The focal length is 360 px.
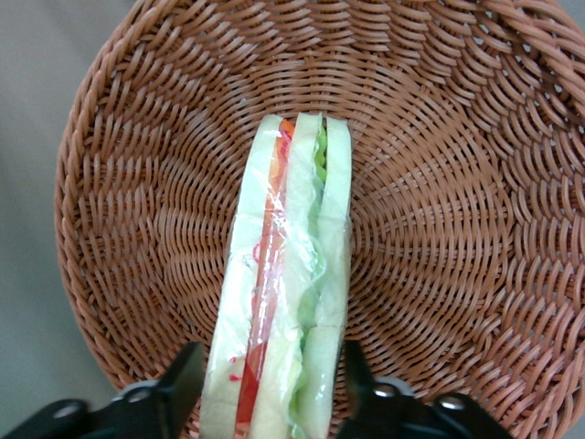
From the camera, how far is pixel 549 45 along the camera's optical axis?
5.50 inches

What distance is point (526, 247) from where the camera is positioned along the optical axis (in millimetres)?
188

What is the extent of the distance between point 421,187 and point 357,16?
0.10 metres

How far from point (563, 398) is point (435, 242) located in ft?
0.30

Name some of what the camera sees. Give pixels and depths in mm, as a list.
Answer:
- sandwich [288,274]: 138 mm
- reddish-brown wicker basket [439,183]: 200 mm

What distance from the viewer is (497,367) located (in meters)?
0.19

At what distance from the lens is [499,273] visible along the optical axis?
0.20 metres

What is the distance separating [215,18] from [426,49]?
10.9 centimetres

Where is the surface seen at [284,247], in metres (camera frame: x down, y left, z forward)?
(0.009, 0.004, 0.144)

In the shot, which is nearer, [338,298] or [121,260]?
[338,298]

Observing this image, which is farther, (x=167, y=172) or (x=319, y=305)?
(x=167, y=172)

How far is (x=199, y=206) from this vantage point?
0.761 ft

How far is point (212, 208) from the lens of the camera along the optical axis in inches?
9.10

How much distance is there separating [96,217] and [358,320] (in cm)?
17.5

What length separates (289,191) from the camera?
0.16m

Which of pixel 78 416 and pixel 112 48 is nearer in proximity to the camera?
pixel 78 416

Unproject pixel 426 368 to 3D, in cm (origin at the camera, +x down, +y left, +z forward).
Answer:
(8.8, -8.1, 21.8)

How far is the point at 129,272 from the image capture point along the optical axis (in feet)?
0.77
